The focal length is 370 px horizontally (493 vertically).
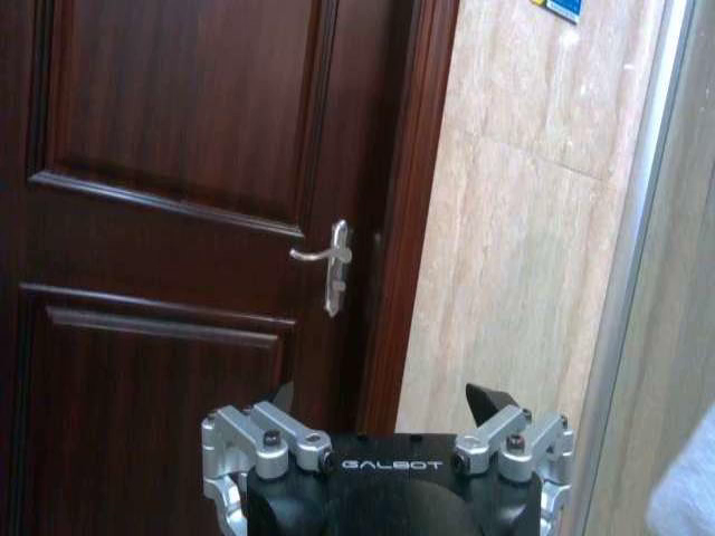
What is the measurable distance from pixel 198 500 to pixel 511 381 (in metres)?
0.641

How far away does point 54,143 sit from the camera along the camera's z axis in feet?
1.796

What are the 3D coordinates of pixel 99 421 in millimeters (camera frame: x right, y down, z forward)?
(-447, 191, 611)

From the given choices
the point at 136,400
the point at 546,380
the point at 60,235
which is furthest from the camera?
the point at 546,380

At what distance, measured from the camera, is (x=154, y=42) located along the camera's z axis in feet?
1.873

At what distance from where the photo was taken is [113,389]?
610 mm

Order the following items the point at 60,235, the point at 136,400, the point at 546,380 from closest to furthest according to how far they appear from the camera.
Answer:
the point at 60,235 < the point at 136,400 < the point at 546,380

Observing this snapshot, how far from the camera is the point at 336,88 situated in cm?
66.4

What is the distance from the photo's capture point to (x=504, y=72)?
2.173 feet

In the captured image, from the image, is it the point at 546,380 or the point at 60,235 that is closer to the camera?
the point at 60,235

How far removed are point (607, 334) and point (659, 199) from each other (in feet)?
0.793

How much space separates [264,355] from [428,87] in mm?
463

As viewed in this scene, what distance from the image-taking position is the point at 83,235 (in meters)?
0.572

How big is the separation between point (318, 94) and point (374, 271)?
0.262 m

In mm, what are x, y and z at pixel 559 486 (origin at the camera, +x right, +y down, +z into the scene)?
(76, 62, 139)

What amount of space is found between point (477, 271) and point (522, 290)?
4.48 inches

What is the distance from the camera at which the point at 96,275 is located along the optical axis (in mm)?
583

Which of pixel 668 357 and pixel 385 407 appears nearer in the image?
pixel 385 407

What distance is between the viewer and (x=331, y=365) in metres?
0.719

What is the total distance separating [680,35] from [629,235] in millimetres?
318

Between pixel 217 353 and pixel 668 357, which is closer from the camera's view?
pixel 217 353

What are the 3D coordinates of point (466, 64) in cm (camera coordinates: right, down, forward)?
(18.3, -27.6, 63.7)

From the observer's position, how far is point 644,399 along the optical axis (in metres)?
0.848
